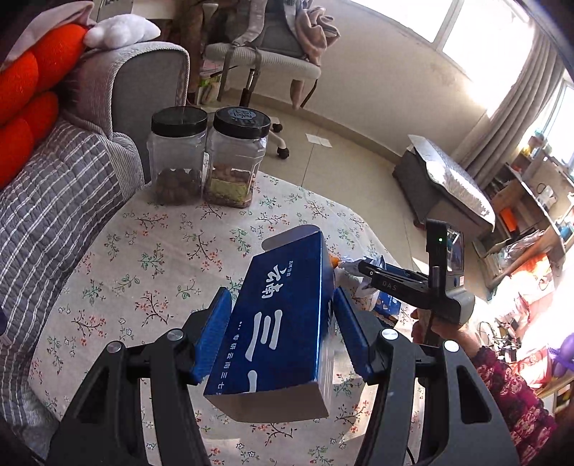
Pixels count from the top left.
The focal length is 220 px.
**Depth of the spot at x=266, y=351 from the viewer?**
3.2 inches

**Estimate the distance from the camera to the floral tablecloth at x=161, y=251.**
11.8 inches

**Which is closest to the camera between the spot at x=338, y=362 and the spot at x=186, y=183?**
The spot at x=338, y=362

**How much distance separates the camera from the spot at x=325, y=134?**
58.2 inches

**If you measured from the camera, would the spot at x=169, y=105 or the spot at x=151, y=311 be closer?**
The spot at x=151, y=311

